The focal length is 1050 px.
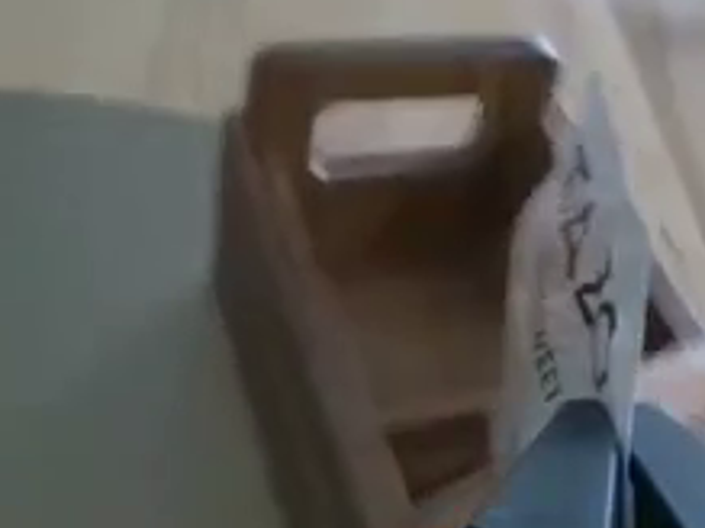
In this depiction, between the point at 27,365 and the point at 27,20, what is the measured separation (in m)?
0.13

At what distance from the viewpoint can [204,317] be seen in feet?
0.81

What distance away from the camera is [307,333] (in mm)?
183

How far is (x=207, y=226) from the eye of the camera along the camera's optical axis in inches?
10.49

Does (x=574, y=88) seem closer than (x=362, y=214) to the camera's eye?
No

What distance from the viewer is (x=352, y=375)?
177 millimetres

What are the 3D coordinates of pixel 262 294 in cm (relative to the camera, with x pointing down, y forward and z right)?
(0.6, 20.3, -1.6)

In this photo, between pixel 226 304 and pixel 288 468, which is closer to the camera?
pixel 288 468

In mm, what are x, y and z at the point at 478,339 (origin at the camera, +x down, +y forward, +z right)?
(18, 242, 30)

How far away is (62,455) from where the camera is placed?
0.708ft

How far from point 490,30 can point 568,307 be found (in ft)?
0.82

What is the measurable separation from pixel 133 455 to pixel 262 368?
0.03 m

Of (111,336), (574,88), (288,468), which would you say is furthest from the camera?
(574,88)

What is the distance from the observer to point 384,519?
0.520 feet

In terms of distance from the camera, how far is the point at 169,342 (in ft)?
0.79

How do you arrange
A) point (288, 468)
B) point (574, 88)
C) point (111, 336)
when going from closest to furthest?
point (288, 468) → point (111, 336) → point (574, 88)

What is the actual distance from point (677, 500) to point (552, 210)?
5.5cm

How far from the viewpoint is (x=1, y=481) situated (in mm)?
210

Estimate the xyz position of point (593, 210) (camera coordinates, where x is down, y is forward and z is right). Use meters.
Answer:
(-0.006, 0.115, 0.027)

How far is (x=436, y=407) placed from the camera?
0.574 feet

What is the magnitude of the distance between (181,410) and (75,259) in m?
0.05

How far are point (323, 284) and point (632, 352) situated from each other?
9.5cm

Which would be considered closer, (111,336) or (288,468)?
(288,468)
